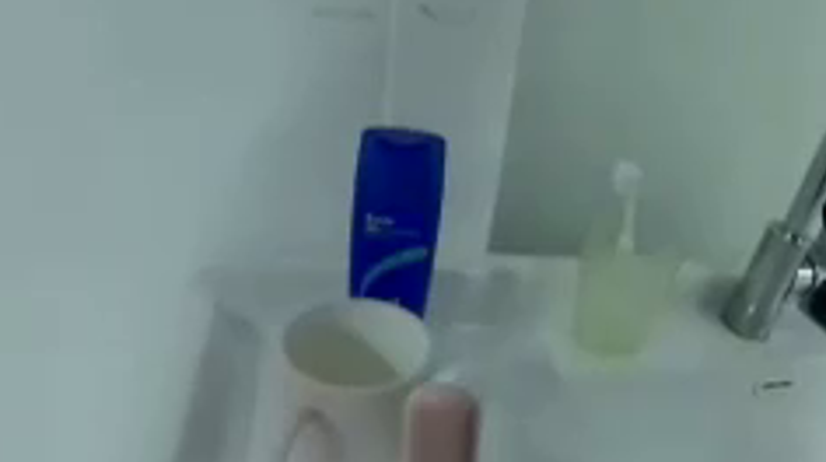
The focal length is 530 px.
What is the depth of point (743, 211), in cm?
62.2
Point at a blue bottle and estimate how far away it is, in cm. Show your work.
Pixel: (397, 215)
Opposite edges: (350, 215), (440, 225)
Apparent span = √((440 − 350)² + (225 − 215)²) = 91 px
Physical span ≈ 5.6 cm
Distance from the camera = focal length × physical span ÷ apparent span = 530 × 5.6 ÷ 91 = 32.6 cm
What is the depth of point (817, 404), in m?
0.454
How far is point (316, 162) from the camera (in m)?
0.399
